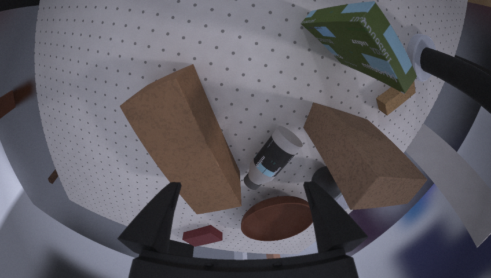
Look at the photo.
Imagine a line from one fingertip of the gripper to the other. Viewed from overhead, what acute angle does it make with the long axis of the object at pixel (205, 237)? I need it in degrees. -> 31 deg
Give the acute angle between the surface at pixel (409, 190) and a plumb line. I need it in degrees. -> 90 deg
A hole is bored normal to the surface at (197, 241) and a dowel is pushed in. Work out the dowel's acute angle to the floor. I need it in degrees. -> 90 deg
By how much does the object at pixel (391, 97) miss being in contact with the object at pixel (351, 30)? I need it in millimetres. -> 97mm
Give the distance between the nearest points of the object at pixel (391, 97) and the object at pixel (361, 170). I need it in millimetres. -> 29mm
